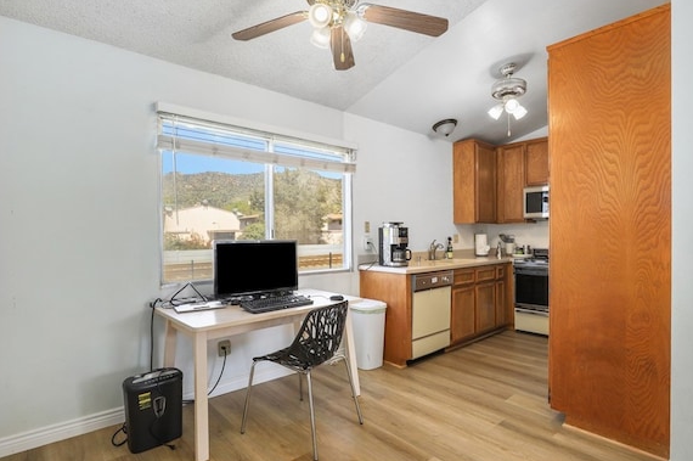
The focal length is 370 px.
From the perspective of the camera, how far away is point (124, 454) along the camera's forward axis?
2020mm

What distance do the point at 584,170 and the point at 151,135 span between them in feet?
9.05

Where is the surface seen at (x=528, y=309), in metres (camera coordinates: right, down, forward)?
(2.09, 0.91, 4.22)

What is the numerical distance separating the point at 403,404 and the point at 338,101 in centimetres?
260

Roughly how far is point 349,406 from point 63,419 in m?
1.73

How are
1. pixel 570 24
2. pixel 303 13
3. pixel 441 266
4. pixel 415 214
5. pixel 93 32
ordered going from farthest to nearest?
pixel 415 214
pixel 441 266
pixel 570 24
pixel 93 32
pixel 303 13

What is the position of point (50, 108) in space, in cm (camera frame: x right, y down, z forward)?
(-173, -71, 214)

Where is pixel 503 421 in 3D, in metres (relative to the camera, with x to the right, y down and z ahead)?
(1.00, 1.21, 2.33)

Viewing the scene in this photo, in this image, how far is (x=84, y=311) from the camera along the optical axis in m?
2.24

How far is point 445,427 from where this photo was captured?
2265mm

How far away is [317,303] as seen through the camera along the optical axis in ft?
8.44

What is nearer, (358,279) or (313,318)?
(313,318)

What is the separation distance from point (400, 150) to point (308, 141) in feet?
4.11

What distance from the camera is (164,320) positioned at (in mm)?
2504

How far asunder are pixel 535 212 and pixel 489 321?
1458 mm

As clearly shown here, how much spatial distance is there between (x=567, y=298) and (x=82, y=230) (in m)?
2.98

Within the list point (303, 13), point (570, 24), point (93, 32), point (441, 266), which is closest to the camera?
point (303, 13)

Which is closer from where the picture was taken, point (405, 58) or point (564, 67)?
point (564, 67)

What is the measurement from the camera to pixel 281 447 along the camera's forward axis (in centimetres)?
209

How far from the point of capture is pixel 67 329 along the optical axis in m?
2.19

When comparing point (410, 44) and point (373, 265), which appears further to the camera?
point (373, 265)

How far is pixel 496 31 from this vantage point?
108 inches

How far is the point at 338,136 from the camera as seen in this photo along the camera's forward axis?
3.54 metres
